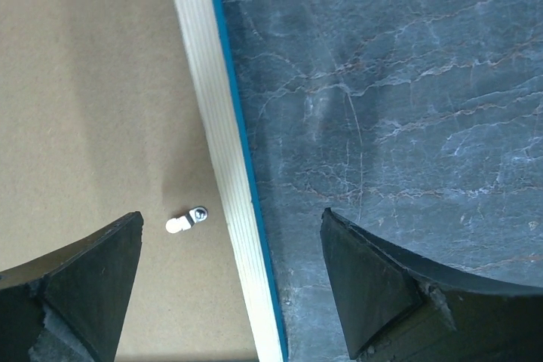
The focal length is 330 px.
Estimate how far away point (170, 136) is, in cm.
15.7
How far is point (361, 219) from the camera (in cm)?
17.1
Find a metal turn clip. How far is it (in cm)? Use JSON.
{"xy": [187, 221], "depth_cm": 17.3}
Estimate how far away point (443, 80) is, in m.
0.14
